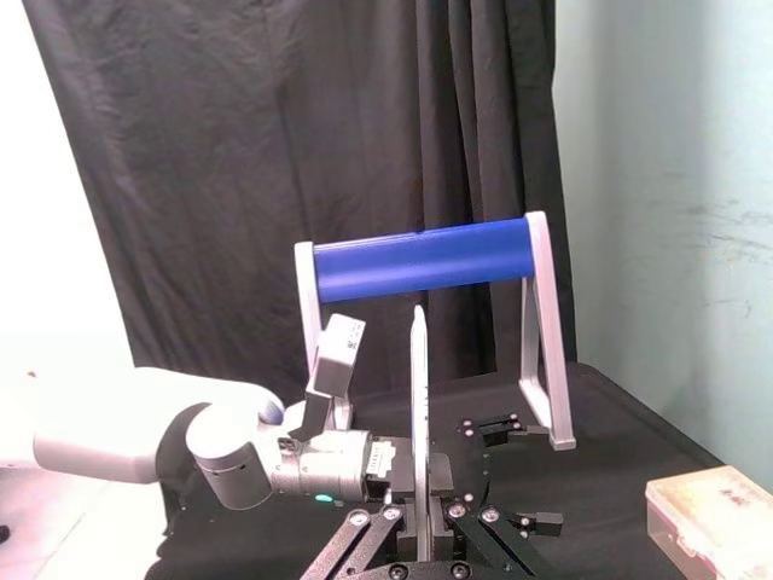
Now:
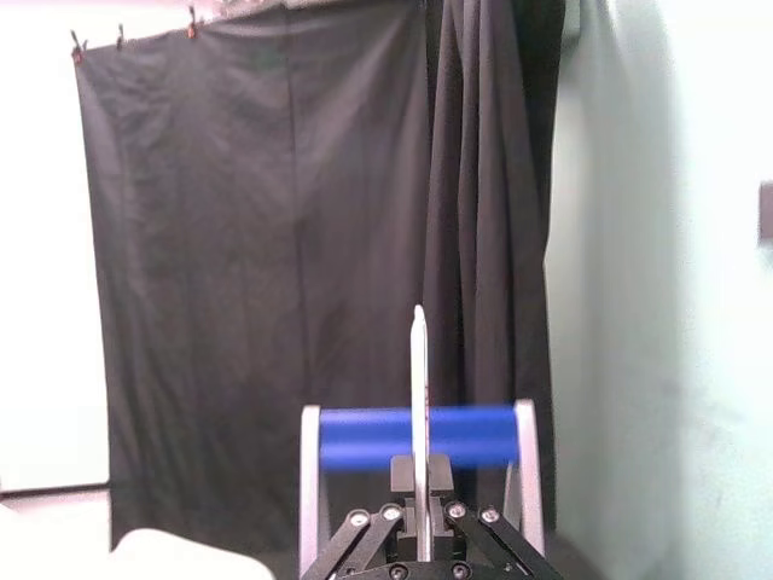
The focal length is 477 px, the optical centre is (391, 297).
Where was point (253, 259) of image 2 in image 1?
[237, 137]
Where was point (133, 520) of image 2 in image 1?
hidden
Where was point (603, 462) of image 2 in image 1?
[624, 304]
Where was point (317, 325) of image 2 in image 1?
[315, 200]
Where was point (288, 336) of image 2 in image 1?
[287, 215]
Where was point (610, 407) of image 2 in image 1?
[630, 246]
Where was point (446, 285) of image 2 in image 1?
[445, 131]
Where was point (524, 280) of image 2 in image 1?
[530, 105]
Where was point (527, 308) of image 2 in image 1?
[534, 137]
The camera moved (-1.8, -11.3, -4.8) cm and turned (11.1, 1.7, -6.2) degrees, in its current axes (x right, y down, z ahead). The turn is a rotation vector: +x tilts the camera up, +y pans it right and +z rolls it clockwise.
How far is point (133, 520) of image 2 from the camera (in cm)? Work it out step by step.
In image 1: hidden, so can't triangulate
Depth by eye ≈ 147.5 cm
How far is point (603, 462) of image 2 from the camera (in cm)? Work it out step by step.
In image 1: (624, 304)
Lens distortion: small
With the camera's turn undone = (624, 304) rotated by (-11.1, -1.7, 6.2) degrees = (606, 422)
Parallax in y = 422 - 462 = -40 px
Pixels from centre = 422 - 297 = 125 px
Depth = (focal length · move down - pixels from centre · move ahead) / parallax = (477 · (-11.3) - 125 · (-4.8)) / (-40) = (-5390.1 - (-600)) / (-40) = -4790.1 / (-40) = 119.8 cm
